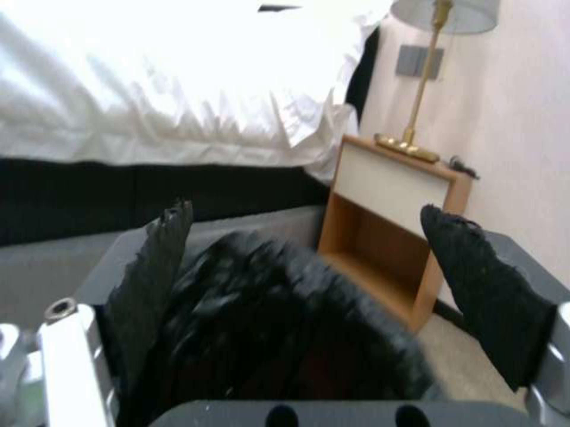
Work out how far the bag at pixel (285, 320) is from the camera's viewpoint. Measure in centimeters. 23.2
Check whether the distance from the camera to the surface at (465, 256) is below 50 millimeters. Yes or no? no
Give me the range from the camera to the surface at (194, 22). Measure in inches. 25.9
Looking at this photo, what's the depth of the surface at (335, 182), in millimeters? 1080
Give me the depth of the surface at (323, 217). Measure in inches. 48.0
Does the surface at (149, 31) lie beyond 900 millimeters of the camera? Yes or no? no
